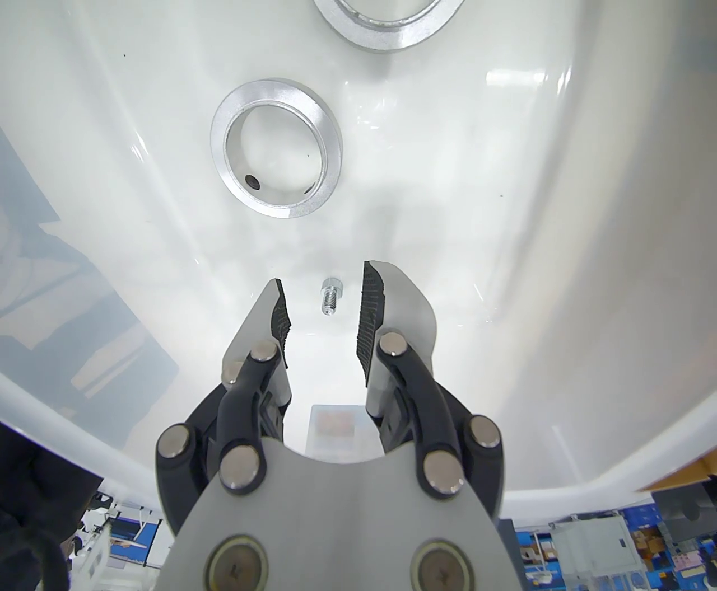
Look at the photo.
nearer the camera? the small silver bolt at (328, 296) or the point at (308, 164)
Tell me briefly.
The point at (308, 164).

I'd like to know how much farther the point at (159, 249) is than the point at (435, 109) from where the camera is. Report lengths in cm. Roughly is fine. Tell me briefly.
That's about 5 centimeters.

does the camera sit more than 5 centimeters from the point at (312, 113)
Yes

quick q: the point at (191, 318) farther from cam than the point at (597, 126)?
Yes

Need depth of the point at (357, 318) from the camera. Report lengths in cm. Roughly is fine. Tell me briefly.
18 centimeters or so.

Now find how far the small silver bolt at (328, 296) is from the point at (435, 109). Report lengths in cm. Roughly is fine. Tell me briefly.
Roughly 10 centimeters.

